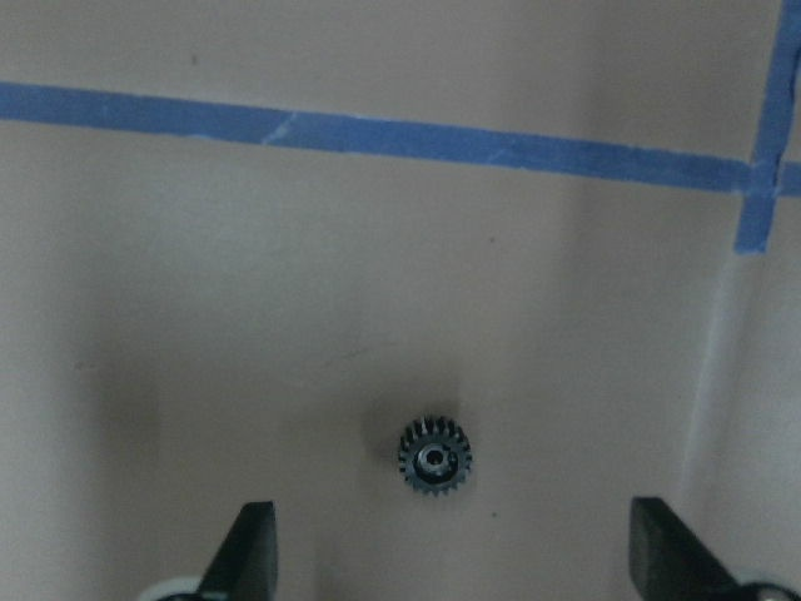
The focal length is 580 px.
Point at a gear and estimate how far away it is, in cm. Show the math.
Position in the image: (434, 456)
Edges: (435, 418), (435, 495)
Apparent size = 495 - 418 = 77 px
Actual size ~ 2.3 cm
Distance = focal length * actual size / apparent size = 580 * 2.3 / 77 = 17.3 cm
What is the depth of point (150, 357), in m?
0.171
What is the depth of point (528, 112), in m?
0.162
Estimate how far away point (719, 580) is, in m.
0.110
